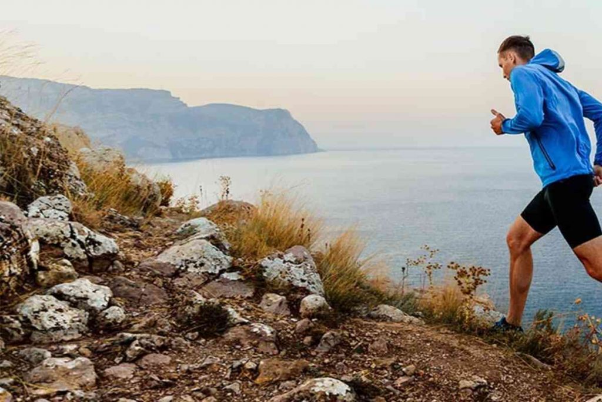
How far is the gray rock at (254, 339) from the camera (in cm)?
341.8
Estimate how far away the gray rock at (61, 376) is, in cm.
270.1
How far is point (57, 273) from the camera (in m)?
3.701
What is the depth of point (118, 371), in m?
2.824
